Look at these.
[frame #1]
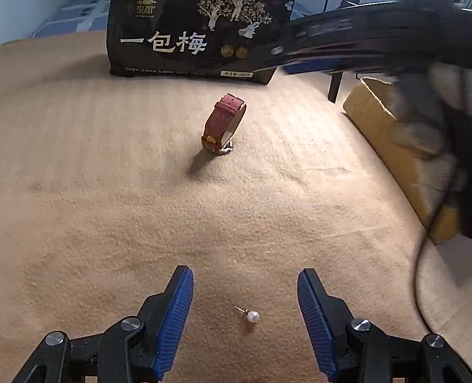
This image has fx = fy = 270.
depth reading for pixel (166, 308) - 3.3 inches
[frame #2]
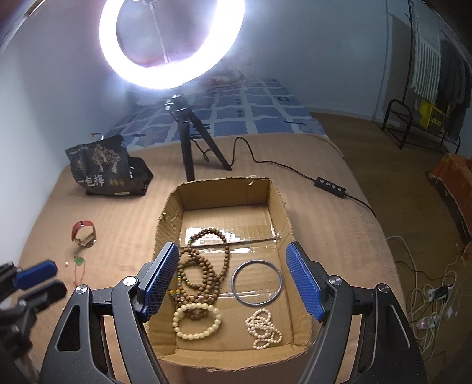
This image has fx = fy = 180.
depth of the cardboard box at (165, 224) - 10.2 inches
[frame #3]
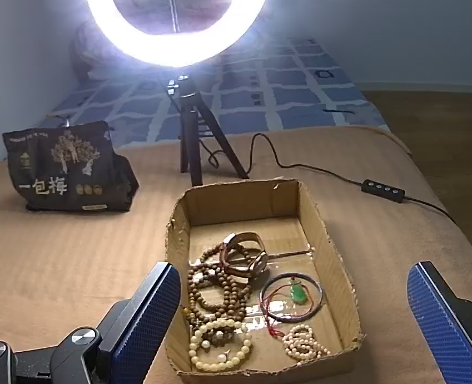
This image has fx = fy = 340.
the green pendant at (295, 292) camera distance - 14.7 inches
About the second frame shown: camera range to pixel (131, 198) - 14.8 inches
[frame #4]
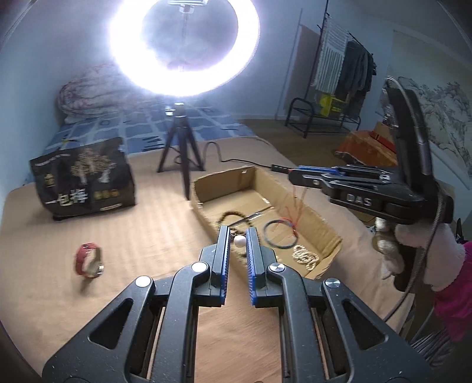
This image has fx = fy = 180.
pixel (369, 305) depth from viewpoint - 8.7 inches
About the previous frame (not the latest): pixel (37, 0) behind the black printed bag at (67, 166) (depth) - 13.9 inches
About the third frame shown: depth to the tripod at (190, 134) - 19.4 inches
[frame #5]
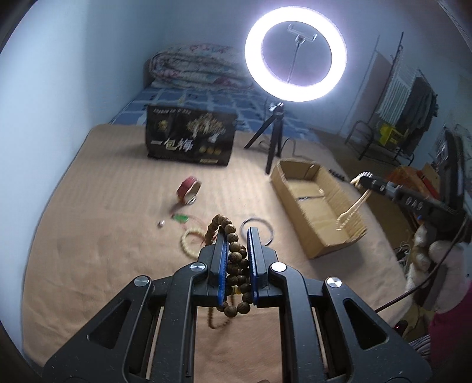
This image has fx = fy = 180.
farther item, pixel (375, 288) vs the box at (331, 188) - the box at (331, 188)
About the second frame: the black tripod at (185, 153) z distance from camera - 12.8 inches
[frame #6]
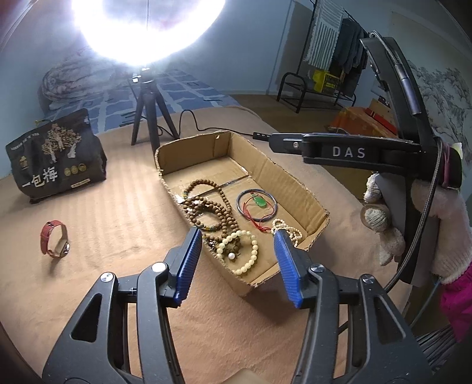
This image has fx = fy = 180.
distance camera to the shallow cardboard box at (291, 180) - 11.5 inches
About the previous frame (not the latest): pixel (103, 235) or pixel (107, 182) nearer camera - pixel (103, 235)
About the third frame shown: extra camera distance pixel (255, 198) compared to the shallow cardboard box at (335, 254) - 5.0 inches
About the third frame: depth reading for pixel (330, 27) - 60.8 inches
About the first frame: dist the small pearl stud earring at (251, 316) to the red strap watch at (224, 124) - 6.2 inches
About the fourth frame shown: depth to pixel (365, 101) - 92.6 inches
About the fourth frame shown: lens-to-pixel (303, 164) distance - 52.7 inches
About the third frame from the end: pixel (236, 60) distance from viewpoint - 11.3 inches
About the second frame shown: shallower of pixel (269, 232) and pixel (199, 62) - pixel (199, 62)
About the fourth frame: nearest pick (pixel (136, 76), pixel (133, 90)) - pixel (136, 76)
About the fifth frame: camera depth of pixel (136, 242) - 11.2 inches
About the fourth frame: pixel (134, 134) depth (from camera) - 24.6 inches
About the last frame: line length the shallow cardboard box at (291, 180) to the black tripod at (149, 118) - 11.2 inches
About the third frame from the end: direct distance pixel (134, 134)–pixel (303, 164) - 46.0 inches
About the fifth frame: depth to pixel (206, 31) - 41.5 inches
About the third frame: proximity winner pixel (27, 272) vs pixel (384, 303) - pixel (384, 303)
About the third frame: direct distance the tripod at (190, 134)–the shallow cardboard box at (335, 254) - 10.7 inches
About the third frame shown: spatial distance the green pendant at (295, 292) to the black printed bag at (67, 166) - 15.8 inches
